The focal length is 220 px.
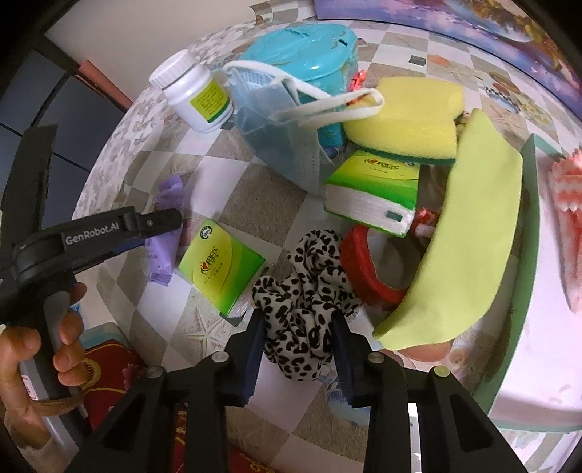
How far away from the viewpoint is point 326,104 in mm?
97

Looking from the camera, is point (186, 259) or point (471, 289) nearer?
point (471, 289)

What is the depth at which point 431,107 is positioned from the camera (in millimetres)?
104

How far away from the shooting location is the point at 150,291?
0.651 feet

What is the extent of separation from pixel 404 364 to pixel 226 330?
13.3 centimetres

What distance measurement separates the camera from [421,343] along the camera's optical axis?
106 mm

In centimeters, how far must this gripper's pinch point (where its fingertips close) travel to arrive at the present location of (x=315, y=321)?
2.5

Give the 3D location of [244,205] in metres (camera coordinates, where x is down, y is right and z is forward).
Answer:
(-0.043, -0.043, 0.181)

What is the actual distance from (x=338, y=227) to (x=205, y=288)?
0.103 m

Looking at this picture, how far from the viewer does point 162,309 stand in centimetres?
18.8

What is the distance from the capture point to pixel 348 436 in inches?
4.64

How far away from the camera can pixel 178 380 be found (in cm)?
6.5

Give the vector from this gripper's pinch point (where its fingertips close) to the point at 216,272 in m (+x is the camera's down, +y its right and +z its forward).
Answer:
(-0.025, -0.056, 0.019)

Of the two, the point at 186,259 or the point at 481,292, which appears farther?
the point at 186,259

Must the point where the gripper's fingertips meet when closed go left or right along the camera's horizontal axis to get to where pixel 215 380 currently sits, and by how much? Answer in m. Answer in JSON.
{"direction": "left", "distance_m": 0.028}

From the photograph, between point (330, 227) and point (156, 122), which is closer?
point (330, 227)

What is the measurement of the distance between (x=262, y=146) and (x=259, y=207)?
0.060 m

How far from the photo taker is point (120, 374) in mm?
140

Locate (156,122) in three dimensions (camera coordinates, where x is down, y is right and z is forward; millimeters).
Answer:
(-239, -248, 288)

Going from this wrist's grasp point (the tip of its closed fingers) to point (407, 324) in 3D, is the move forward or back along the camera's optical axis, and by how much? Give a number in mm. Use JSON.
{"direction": "back", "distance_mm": 28}

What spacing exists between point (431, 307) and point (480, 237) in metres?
0.051

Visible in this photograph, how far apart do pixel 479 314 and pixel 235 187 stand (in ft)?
0.694

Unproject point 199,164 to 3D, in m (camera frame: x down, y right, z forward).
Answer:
(-0.100, -0.104, 0.213)

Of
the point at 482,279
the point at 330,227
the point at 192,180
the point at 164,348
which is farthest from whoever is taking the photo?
the point at 192,180

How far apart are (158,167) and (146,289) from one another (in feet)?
0.523

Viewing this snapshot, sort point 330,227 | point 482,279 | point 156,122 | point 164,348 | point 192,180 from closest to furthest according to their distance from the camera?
point 482,279 < point 330,227 < point 164,348 < point 192,180 < point 156,122

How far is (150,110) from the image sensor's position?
0.321 metres
